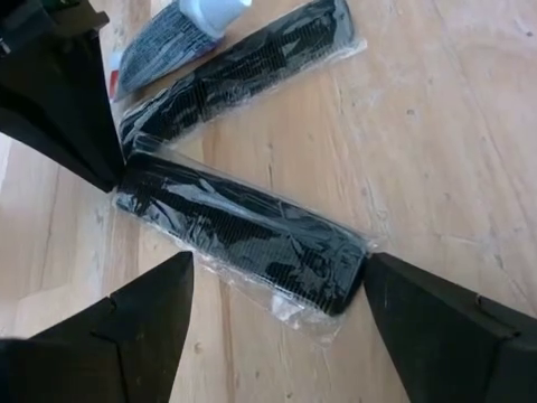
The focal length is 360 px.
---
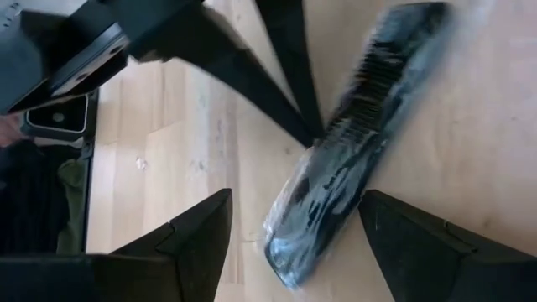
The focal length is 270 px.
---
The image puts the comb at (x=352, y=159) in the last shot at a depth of 10.2 cm.
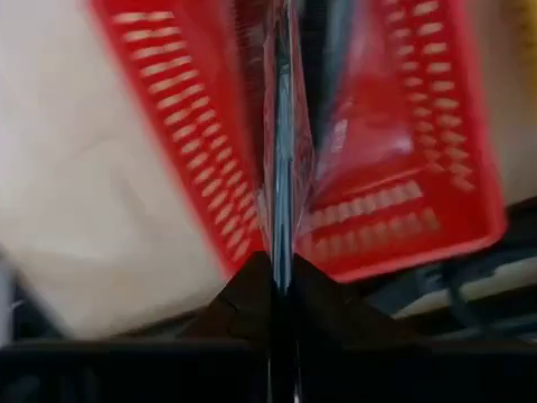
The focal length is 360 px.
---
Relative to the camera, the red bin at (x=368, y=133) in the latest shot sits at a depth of 17.9 cm.
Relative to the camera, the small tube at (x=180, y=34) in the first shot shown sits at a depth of 16.0 cm.
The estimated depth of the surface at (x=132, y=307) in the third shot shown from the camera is 26.2 cm.
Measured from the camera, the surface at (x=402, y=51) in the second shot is 9.7 cm away.
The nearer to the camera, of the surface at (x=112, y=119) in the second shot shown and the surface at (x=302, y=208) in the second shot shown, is the surface at (x=302, y=208) in the second shot shown.
